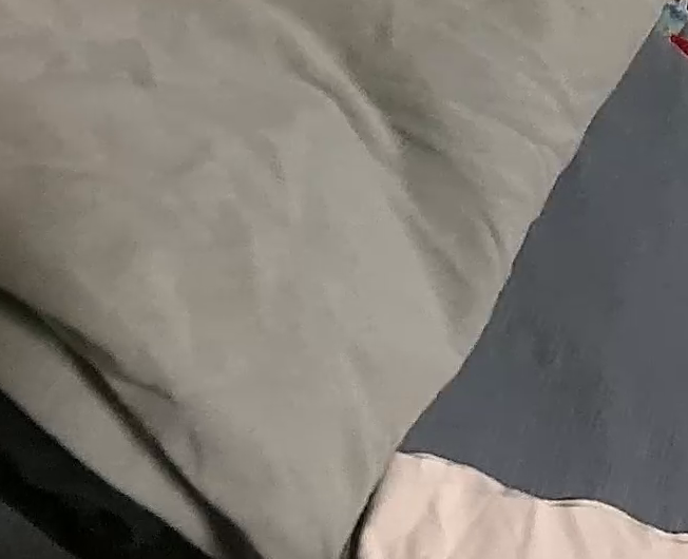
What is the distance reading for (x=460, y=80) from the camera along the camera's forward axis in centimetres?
14.0

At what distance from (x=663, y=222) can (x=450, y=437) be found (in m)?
0.110

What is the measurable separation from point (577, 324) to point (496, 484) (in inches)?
2.08

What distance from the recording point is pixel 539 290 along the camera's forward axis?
199mm

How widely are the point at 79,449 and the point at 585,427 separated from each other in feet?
0.434

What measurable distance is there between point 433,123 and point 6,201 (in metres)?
0.075

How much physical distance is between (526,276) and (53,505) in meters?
0.128

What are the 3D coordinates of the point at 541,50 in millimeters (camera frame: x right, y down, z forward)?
(39, -47, 150)

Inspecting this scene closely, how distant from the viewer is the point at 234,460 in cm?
9.8

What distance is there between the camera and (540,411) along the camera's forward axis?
18.3 centimetres

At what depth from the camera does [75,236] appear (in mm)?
93

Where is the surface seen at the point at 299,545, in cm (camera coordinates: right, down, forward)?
(-0.6, 3.6, 10.1)

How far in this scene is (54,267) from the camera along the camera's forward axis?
92 mm

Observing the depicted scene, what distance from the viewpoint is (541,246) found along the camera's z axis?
0.675 ft

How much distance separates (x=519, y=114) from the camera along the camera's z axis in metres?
0.144

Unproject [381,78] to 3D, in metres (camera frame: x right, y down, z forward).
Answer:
(0.006, -0.036, 0.136)

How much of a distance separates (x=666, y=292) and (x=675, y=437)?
0.148 feet

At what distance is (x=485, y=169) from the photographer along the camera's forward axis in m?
0.137
